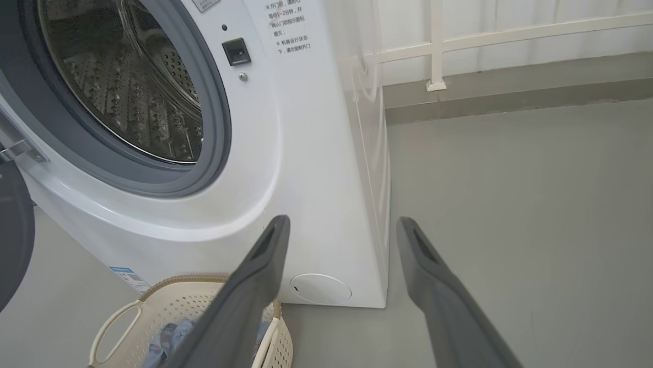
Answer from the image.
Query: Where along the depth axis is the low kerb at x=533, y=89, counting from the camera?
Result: 83.8cm.
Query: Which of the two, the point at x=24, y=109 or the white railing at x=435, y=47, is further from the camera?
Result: The white railing at x=435, y=47.
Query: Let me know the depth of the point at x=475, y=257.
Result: 51.5cm.
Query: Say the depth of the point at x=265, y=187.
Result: 34.3cm.
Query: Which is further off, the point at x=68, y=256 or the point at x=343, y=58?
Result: The point at x=68, y=256.
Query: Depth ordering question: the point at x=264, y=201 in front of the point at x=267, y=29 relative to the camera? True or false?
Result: False.
